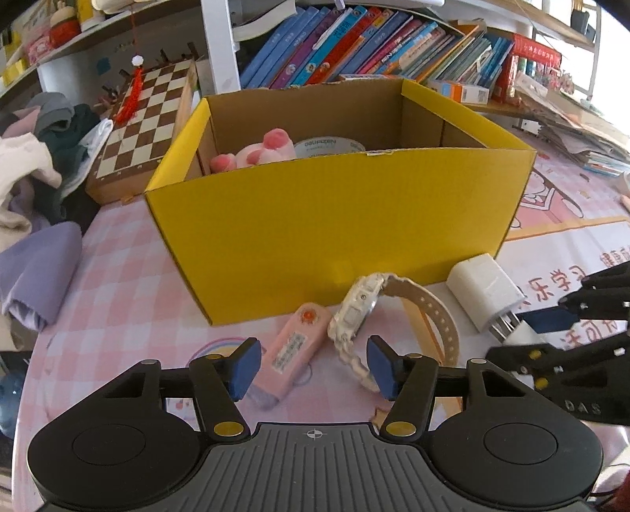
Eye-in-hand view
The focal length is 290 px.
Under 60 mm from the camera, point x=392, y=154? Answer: no
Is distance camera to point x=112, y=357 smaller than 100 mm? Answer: no
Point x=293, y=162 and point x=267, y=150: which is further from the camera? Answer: point x=267, y=150
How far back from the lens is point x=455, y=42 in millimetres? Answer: 429 mm
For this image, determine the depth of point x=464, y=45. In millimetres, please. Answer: 441 mm
